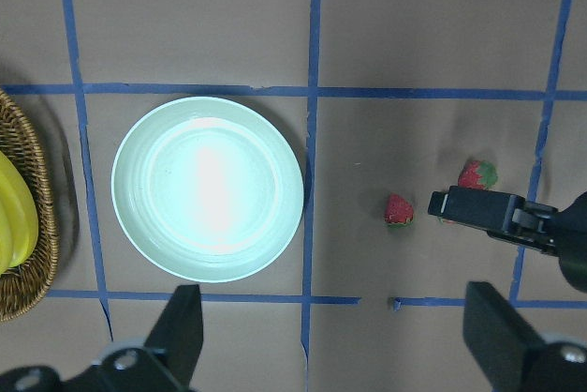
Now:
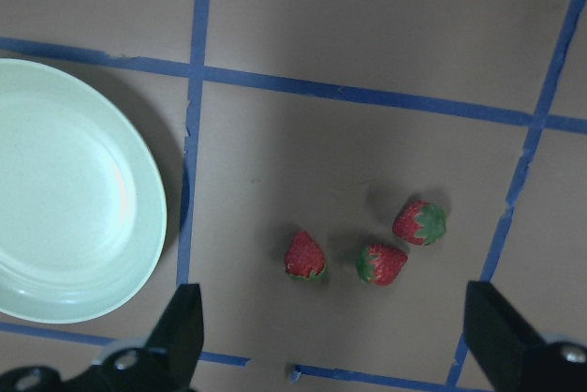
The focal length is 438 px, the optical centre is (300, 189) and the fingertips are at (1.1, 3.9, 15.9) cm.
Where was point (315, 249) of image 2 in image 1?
[405, 206]
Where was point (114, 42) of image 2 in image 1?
[255, 79]
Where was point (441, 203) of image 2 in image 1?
[490, 160]
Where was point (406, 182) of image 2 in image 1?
[464, 148]
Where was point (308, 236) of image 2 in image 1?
[399, 197]
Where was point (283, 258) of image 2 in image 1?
[381, 216]
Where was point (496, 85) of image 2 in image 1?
[517, 75]
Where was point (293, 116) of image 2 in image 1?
[381, 113]
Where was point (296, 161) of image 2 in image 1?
[385, 144]
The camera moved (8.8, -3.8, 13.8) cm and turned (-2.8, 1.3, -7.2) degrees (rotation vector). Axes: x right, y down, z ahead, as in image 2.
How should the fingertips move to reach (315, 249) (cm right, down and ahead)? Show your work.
In image 1: (405, 206)
Lens distortion: small
With the camera's turn undone = (405, 206) rotated by (2.8, -1.3, 7.2) degrees = (393, 197)
Disparity in x = 393 − 315 = 78 px
Pixels from centre = 393 − 300 = 93 px
Depth = (focal length × move right − pixels from centre × move ahead) / disparity = (438 × 8.8 − 93 × 13.8) / 78 = (3854.4 − 1283.4) / 78 = 2571 / 78 = 33.0 cm
Right of the camera = (x − centre x) × depth / focal length = (315 − 300) × 33.0 / 438 = 1.1 cm
Down from the camera = (y − centre y) × depth / focal length = (249 − 189) × 33.0 / 438 = 4.5 cm
From the fingertips = (right, down, depth) − fingertips = (1.1, 4.5, 33.0) − (1.1, 3.9, 15.9) = (0.0, 0.6, 17.1) cm
If I closed now, would that point be between the fingertips? no
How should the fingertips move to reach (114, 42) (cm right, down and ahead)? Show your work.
In image 1: (255, 79)
Lens distortion: small
With the camera's turn undone = (255, 79) rotated by (2.8, -1.3, 7.2) degrees = (260, 50)
Disparity in x = 260 − 114 = 146 px
Pixels from centre = 260 − 300 = -40 px
Depth = (focal length × move right − pixels from centre × move ahead) / disparity = (438 × 8.8 − (-40) × 13.8) / 146 = (3854.4 − (-552)) / 146 = 4406.4 / 146 = 30.2 cm
Right of the camera = (x − centre x) × depth / focal length = (114 − 300) × 30.2 / 438 = -12.8 cm
Down from the camera = (y − centre y) × depth / focal length = (42 − 189) × 30.2 / 438 = -10.1 cm
From the fingertips = (right, down, depth) − fingertips = (-12.8, -10.1, 30.2) − (1.1, 3.9, 15.9) = (-13.9, -14.0, 14.3) cm
If I closed now, would that point be between the fingertips? no
